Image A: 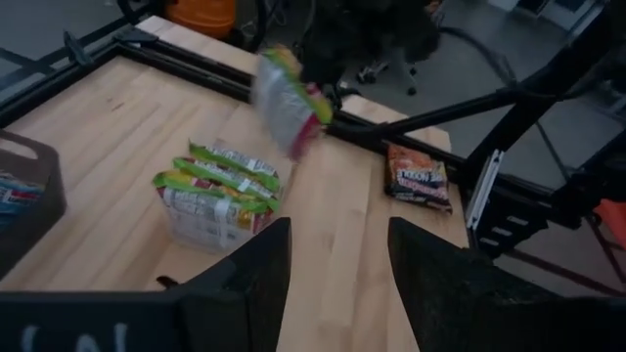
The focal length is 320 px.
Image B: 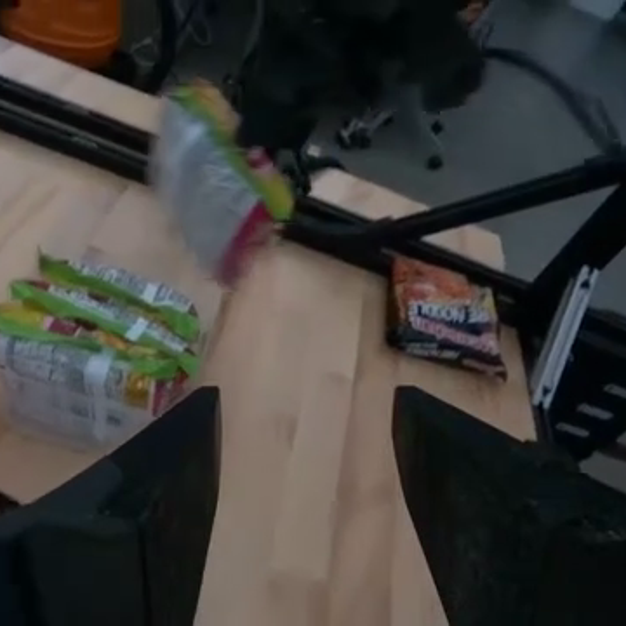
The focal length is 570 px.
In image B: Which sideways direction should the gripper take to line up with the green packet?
left
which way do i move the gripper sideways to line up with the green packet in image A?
left
